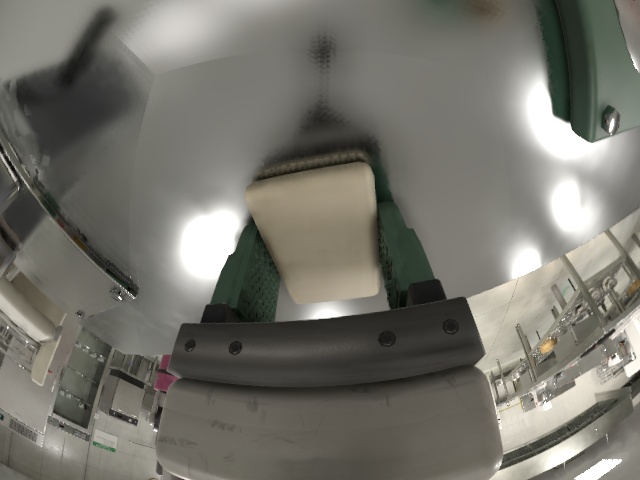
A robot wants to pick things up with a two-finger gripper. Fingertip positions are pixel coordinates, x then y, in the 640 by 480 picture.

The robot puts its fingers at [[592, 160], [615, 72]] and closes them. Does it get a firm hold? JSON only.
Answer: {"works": true}

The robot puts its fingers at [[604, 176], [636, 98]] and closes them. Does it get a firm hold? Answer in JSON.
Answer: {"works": false, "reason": "misses"}

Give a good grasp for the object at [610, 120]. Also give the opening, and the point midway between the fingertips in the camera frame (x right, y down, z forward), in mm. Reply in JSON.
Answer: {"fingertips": [[597, 147], [613, 87]], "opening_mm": 36, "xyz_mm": [144, -61, 47]}

